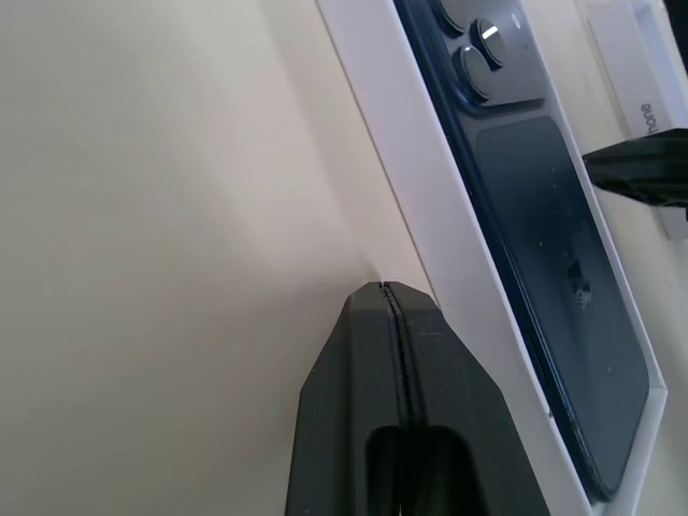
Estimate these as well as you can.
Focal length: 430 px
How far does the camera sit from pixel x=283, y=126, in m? Maybe 0.100 meters.
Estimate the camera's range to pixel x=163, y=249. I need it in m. Close to 0.077 meters.
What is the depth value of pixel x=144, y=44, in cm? 8.3 centimeters or so.
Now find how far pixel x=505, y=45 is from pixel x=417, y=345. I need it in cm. Estimated: 11.3 centimeters.
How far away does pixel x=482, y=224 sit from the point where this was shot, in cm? Somewhere near 10.5 centimeters.
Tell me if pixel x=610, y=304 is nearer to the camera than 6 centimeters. No.
